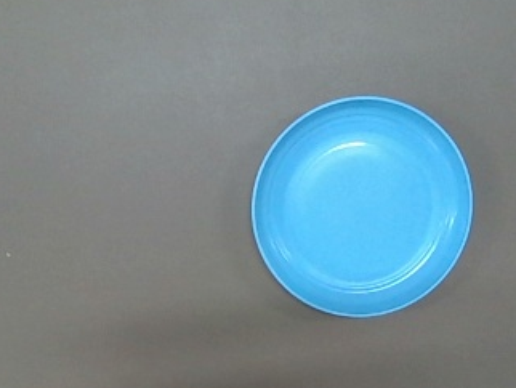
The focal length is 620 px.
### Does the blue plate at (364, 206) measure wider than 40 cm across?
Nope

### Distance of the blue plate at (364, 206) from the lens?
About 57.1 cm

